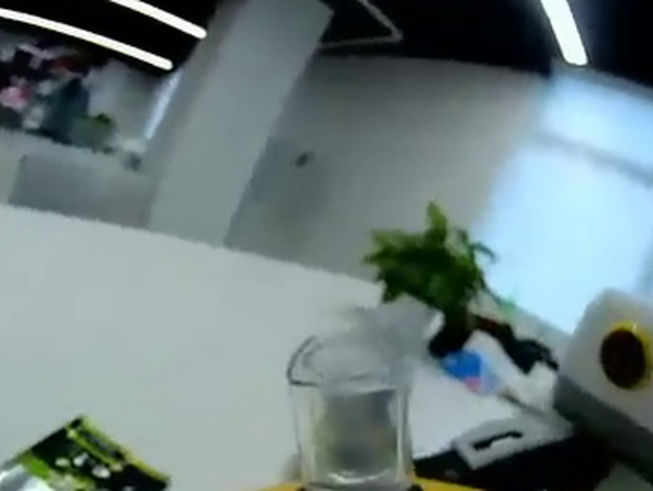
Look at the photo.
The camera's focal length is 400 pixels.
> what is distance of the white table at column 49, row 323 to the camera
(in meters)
Estimated at 0.43 m.
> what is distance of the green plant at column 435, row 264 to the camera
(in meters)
Estimated at 1.05 m.
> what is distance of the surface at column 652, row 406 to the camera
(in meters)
Estimated at 0.10 m.
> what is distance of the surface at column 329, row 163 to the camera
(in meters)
Estimated at 3.21 m.
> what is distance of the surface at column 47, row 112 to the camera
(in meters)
Estimated at 3.16 m.
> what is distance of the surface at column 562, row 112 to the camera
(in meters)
Estimated at 2.23 m.
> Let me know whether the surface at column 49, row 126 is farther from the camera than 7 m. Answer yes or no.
no
